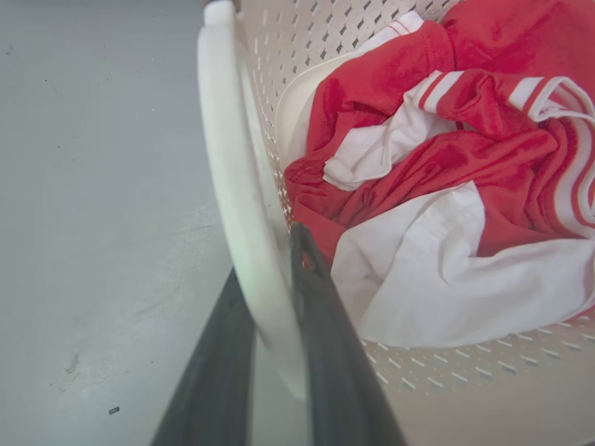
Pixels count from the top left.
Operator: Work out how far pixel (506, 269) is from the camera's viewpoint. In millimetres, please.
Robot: About 169 millimetres.
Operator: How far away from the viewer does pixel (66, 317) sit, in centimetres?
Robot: Roughly 22.9 centimetres from the viewpoint.
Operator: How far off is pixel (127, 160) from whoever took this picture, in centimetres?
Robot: 23.6 centimetres from the camera.
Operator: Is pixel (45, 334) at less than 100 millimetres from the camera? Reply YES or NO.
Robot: NO
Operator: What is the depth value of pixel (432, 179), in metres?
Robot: Somewhere near 0.198 metres.
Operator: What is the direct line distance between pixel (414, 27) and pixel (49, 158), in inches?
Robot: The distance is about 11.7 inches.
